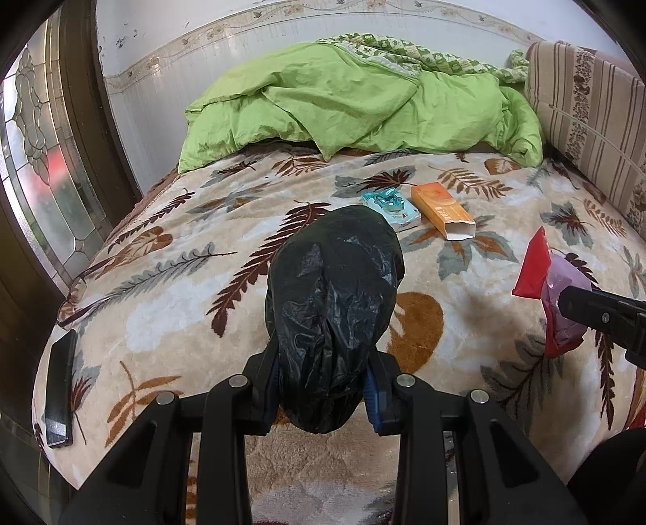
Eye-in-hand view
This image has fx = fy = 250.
<question>Work out how far the spot at pixel (142,300) is from the camera's viewpoint. Report lengths in centimeters. Leave out the unit.</question>
<answer>24</answer>
<question>Depth-wise, how much farther is the spot at pixel (428,151) than the spot at pixel (240,193) (centimeters)? Leave out the unit.</question>
<answer>9</answer>
<question>Looking at this photo, is the spot at pixel (488,289) or the spot at pixel (436,155) farther from where the picture was taken?</question>
<answer>spot at pixel (436,155)</answer>
<question>How far from the camera would you say the spot at pixel (190,81) is (centimeters)? Leave out the unit.</question>
<answer>65</answer>
<question>What's the distance from my viewpoint to the spot at pixel (409,82) (centimeters)? Leave out the unit.</question>
<answer>48</answer>
<question>What's the distance between the spot at pixel (428,151) and the spot at pixel (142,300) (centimeters)? Leave out the unit.</question>
<answer>64</answer>
